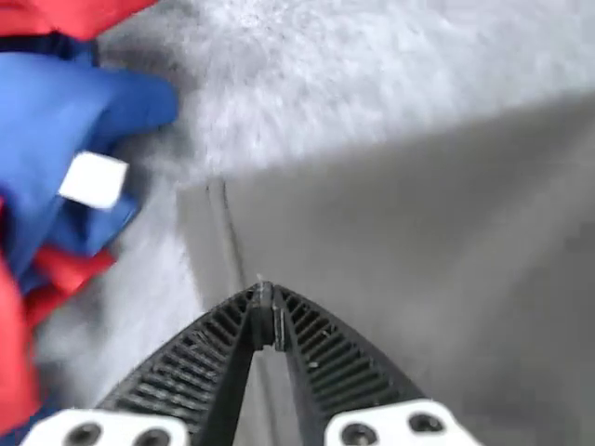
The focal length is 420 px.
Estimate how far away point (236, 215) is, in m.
0.17
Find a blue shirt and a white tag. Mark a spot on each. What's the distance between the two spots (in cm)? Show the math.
Blue shirt: at (65, 112), depth ≈ 12.6 cm
White tag: at (93, 178), depth ≈ 13.3 cm
Difference across the image ≈ 2.0 cm
Depth difference = 13.3 − 12.6 = 0.7 cm
Total distance = √(difference across the image² + depth difference²) = √(2.0² + 0.7²) = 2.1 cm
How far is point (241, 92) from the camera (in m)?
0.16
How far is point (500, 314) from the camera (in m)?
0.17
